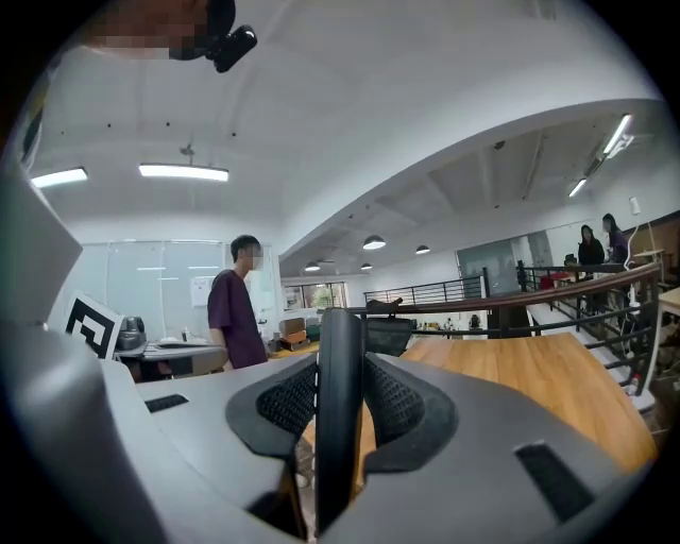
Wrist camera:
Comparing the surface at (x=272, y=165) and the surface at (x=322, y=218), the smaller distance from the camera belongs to the surface at (x=322, y=218).
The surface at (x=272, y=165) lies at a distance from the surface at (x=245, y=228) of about one hundred forty-five centimetres.
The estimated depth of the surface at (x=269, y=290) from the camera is three hundred thirty-three centimetres.
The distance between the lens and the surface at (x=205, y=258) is two hundred fifty-three centimetres.
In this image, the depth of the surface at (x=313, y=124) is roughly two hundred thirteen centimetres.
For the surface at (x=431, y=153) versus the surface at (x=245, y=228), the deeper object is the surface at (x=245, y=228).
